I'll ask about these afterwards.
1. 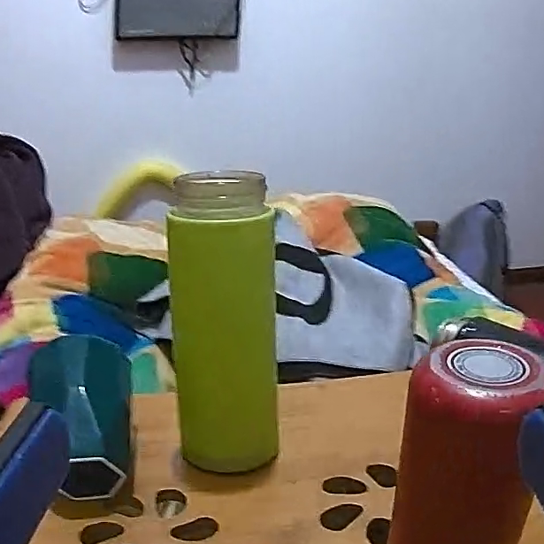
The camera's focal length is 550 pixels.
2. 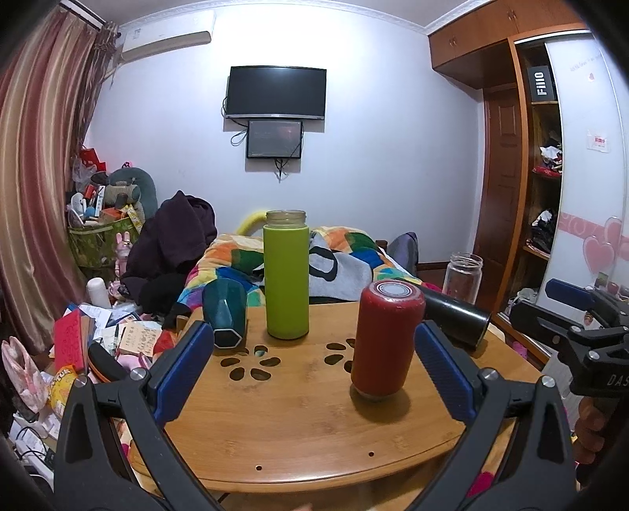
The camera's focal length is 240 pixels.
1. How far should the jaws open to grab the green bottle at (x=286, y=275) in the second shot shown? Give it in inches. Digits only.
2.4
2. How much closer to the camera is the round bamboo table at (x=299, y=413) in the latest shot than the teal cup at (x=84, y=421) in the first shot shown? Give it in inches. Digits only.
2.9
